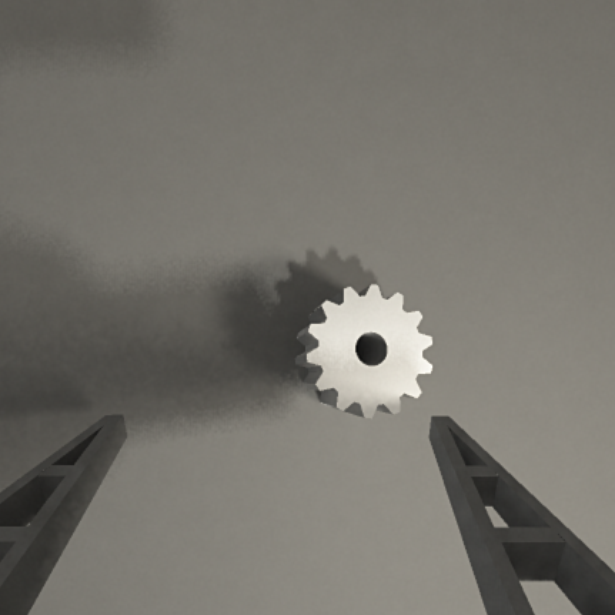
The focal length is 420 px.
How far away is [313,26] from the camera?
0.16 m

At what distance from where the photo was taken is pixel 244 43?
0.15m

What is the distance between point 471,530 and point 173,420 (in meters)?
0.09

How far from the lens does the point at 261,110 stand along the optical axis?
14.9 centimetres

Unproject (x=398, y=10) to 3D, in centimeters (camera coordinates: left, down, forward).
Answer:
(-3.8, -12.4, 16.7)

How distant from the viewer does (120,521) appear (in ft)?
0.40

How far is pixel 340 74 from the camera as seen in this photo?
15.7cm

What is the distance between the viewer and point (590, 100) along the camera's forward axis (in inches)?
6.92

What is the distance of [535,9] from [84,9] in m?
0.19

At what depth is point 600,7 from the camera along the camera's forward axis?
0.19m

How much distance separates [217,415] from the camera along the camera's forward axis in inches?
5.14

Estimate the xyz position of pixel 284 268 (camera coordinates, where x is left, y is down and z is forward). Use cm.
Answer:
(0.8, -1.3, 14.1)

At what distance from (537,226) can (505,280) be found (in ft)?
0.09
